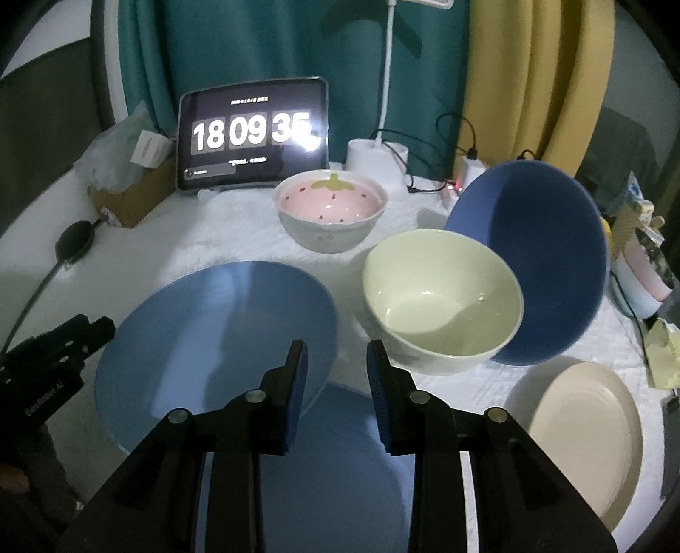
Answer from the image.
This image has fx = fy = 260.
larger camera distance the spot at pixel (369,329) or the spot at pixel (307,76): The spot at pixel (307,76).
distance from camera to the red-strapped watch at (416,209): Not found.
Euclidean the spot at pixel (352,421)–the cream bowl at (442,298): 0.14 meters.
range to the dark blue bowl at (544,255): 0.18 meters.
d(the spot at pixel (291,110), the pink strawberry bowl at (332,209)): 0.18 meters.
